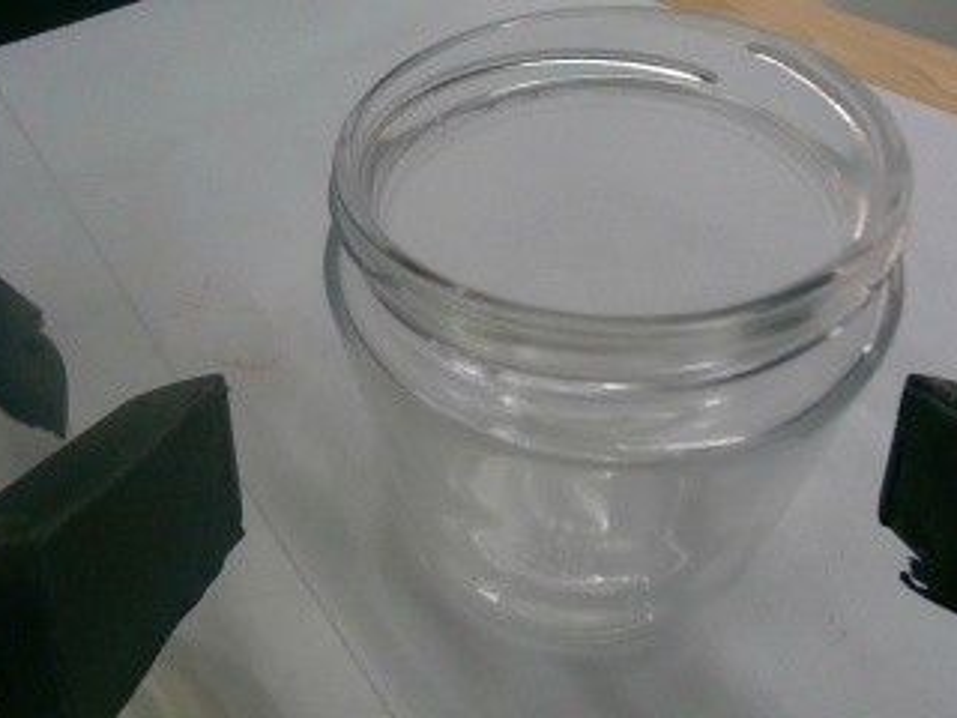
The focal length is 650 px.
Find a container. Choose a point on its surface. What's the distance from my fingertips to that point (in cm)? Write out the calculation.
Where the fingertips would meet: at (549, 396), depth ≈ 11.2 cm
Container: at (611, 252), depth ≈ 22.6 cm
Forward = object depth - fingertip depth = 22.6 - 11.2 = 11.4 cm
Right of the fingertips ≈ 3.1 cm
Down from the fingertips ≈ -4.3 cm
Distance = √(forward² + right² + down²) = √(11.4² + 3.1² + (-4.3)²) = 12.6 cm
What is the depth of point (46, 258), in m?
0.240
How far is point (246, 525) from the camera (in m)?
0.169
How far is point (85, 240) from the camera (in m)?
0.244
